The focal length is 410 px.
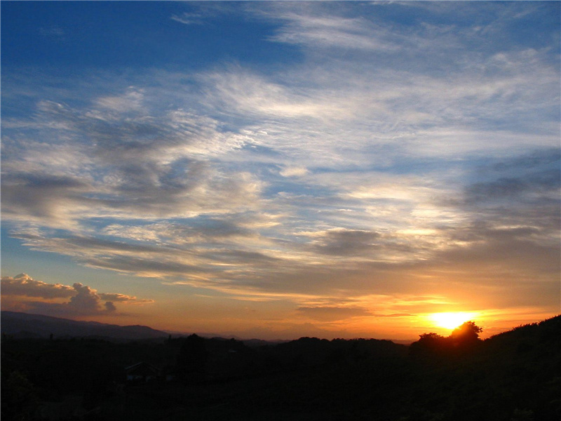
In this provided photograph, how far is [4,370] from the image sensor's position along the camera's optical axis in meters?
10.6

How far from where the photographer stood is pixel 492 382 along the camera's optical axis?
27016 mm

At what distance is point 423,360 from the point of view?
43.1 metres

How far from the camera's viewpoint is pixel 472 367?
3219cm

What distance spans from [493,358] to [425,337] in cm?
1723

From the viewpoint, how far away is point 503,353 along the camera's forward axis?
32.4 meters

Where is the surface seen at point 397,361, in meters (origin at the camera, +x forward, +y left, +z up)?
(45.94, -13.15, -16.92)

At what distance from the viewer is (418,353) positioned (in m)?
47.3

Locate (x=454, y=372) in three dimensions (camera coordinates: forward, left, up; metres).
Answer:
(33.00, -14.02, -13.06)

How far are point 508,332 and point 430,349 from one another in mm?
9217

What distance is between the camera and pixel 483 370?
30.0 m

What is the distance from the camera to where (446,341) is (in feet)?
149

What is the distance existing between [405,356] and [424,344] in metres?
2.92

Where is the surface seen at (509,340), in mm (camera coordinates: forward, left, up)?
(35875, -20023, -11376)

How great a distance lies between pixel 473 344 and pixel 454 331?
3978mm

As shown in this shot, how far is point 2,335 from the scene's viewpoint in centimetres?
1084
